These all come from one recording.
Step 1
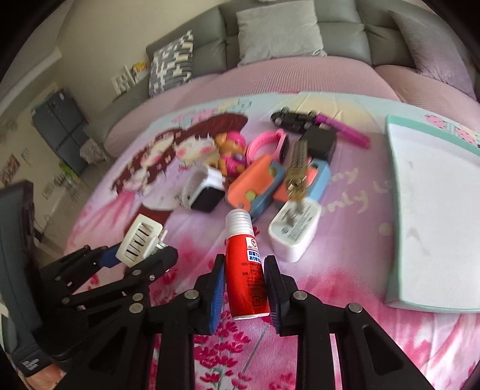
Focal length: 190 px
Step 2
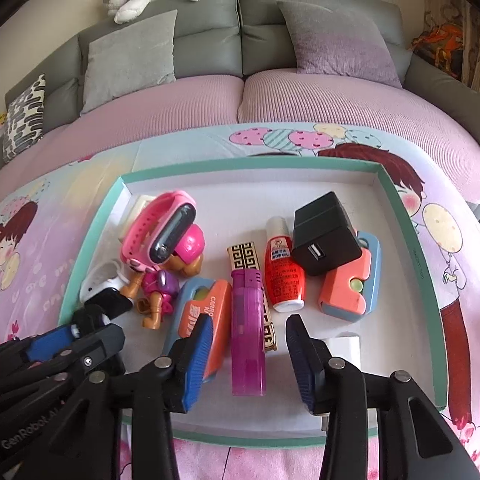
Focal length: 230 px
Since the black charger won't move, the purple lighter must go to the right in the image to meet it.
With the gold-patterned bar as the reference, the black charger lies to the right in the picture.
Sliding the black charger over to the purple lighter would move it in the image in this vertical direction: down.
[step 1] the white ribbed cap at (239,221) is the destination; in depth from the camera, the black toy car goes closer
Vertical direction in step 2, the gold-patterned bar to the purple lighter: down.
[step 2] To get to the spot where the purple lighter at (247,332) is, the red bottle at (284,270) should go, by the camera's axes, 25 millimetres left, 36 millimetres down and 24 millimetres back.
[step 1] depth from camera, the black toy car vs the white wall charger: farther
